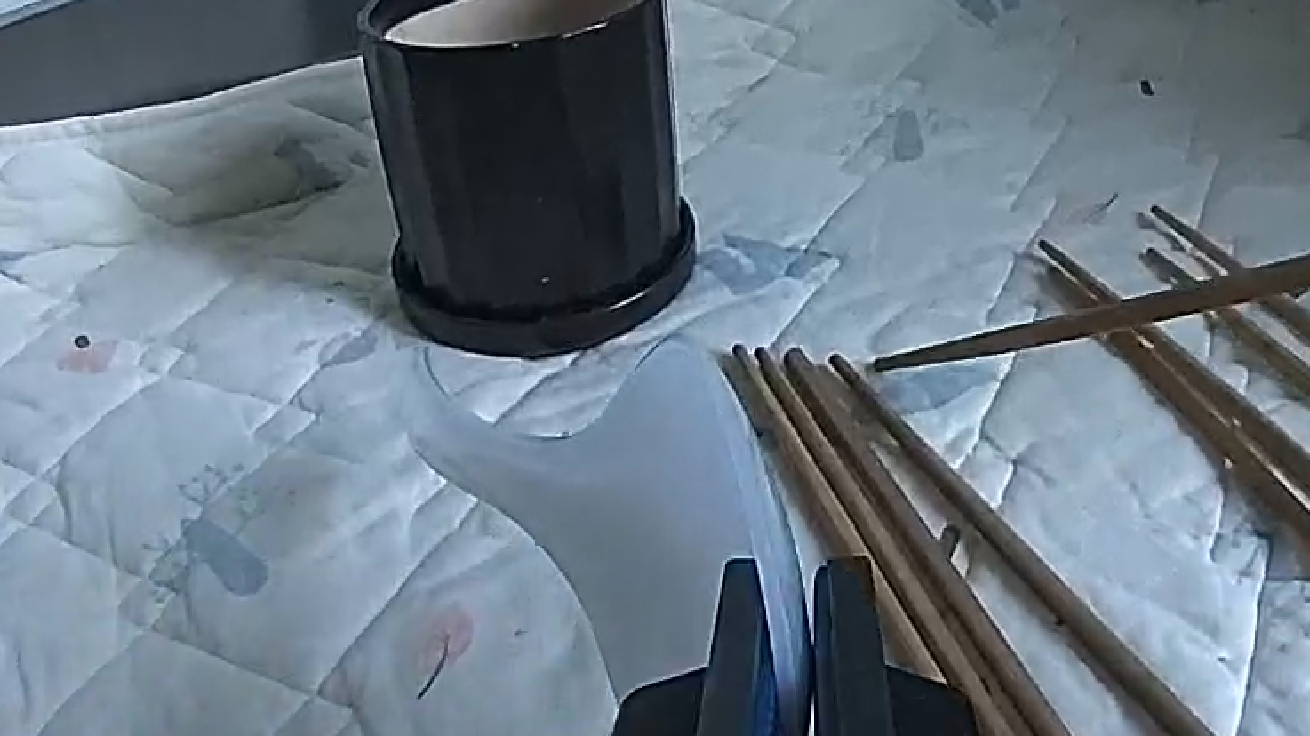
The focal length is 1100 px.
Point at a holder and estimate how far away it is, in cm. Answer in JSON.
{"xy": [528, 171], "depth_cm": 33.8}
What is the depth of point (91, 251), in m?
0.417
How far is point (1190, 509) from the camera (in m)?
0.299
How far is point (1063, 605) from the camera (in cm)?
27.0
